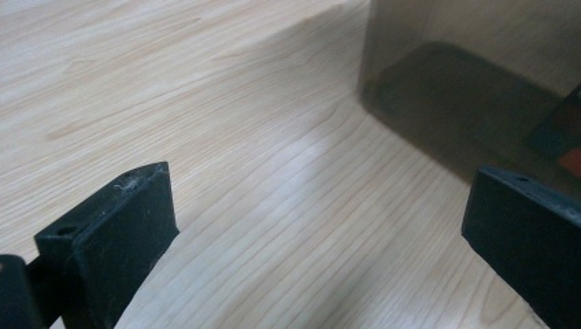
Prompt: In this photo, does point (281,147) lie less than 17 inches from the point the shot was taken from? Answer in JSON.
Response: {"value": true}

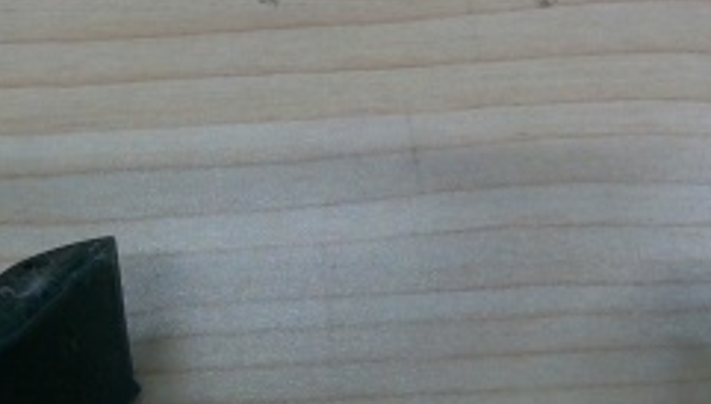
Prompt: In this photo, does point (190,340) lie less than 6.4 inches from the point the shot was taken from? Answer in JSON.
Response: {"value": true}

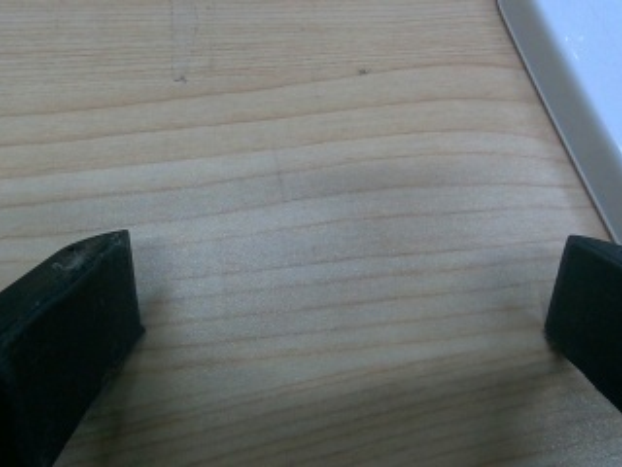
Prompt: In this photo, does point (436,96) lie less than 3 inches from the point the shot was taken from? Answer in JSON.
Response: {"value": false}

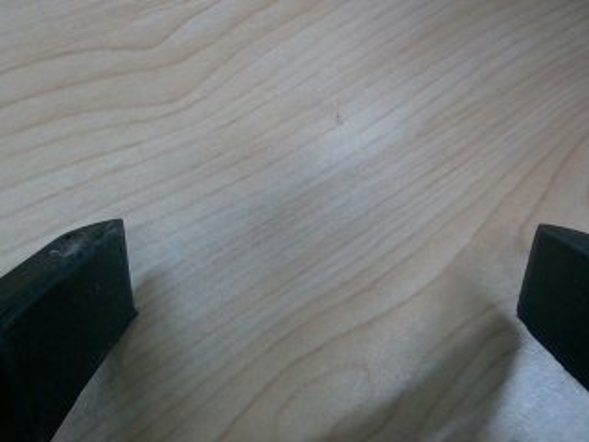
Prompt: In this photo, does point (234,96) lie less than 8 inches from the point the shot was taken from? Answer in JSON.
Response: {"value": true}

